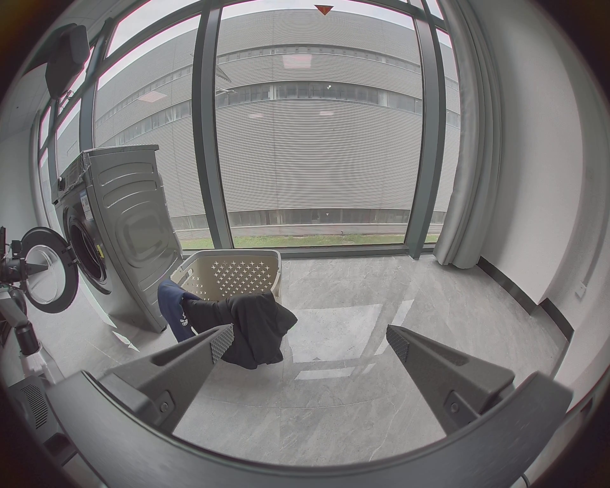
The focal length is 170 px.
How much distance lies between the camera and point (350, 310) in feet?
2.566

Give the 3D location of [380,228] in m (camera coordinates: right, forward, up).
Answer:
(0.595, 1.239, 0.124)

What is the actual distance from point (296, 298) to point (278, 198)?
0.667 metres

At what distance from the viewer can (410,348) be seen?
0.075 meters

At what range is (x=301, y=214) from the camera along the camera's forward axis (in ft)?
3.833

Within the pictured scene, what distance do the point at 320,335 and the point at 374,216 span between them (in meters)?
0.929

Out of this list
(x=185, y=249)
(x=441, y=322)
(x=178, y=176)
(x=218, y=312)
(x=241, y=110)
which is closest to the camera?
(x=218, y=312)

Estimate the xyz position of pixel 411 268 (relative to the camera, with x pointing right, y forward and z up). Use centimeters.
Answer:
(77.1, 106.8, -18.2)

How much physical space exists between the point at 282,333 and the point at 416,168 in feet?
4.405

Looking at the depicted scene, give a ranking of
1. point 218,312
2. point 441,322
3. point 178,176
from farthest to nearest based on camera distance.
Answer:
point 178,176, point 441,322, point 218,312

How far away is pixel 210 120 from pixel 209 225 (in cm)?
67.3

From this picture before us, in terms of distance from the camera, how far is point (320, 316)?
75.6 centimetres

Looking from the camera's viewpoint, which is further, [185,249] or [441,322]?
[185,249]

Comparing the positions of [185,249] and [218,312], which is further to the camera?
[185,249]

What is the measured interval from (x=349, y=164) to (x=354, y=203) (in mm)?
277

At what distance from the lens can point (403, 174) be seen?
1043 millimetres

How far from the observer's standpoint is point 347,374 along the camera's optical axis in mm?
497

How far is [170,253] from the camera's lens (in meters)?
0.710

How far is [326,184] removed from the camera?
3.520 ft

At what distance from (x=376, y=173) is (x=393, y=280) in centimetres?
72.5

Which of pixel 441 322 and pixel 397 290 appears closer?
pixel 441 322

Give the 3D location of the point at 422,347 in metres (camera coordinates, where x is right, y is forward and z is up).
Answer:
(0.061, 0.066, -0.054)

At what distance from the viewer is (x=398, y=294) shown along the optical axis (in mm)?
853
